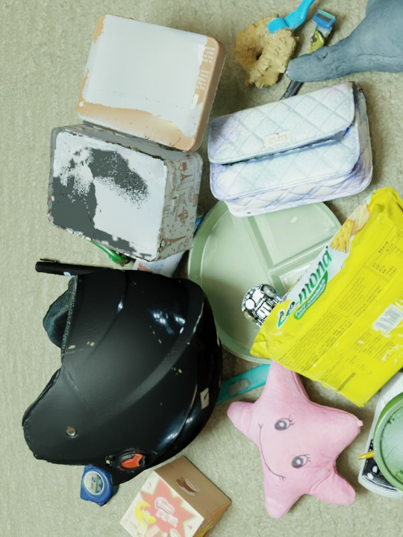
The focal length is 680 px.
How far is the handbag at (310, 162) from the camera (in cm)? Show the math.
Endpoints: (209, 170), (370, 134)
Physical size ~ 19.8 cm
Size in pixels = sqrt((370 - 209)**2 + (170 - 134)**2) = 165 px
Distance from the camera = focal length * physical size / size in pixels = 680 * 19.8 / 165 = 81.6 cm
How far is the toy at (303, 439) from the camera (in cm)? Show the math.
Endpoints: (274, 361), (274, 518)
Physical size ~ 18.9 cm
Size in pixels = 518 - 361 = 157 px
Distance from the camera = focal length * physical size / size in pixels = 680 * 18.9 / 157 = 81.9 cm
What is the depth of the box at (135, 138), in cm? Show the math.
Endpoints: (151, 23), (112, 249)
Physical size ~ 27.3 cm
Size in pixels = sqrt((151 - 112)**2 + (249 - 23)**2) = 229 px
Distance from the camera = focal length * physical size / size in pixels = 680 * 27.3 / 229 = 81.1 cm
